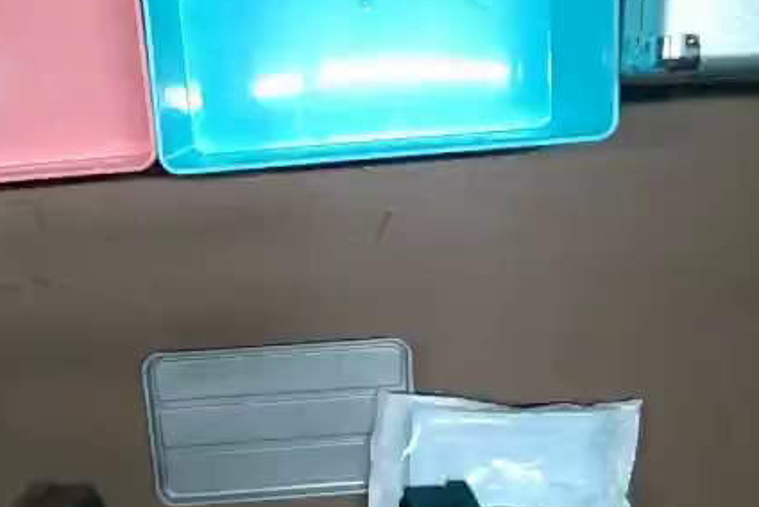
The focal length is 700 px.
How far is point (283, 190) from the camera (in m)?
0.588
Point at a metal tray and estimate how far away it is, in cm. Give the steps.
Position in the image: (249, 425)
Endpoints: (148, 431), (373, 416)
Apparent size = sqrt((373 - 148)**2 + (431 - 416)**2) = 225 px
Actual size ~ 20.4 cm
Distance = focal length * actual size / apparent size = 700 * 20.4 / 225 = 63.5 cm
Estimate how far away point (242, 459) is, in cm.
63.2
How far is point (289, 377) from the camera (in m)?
0.617
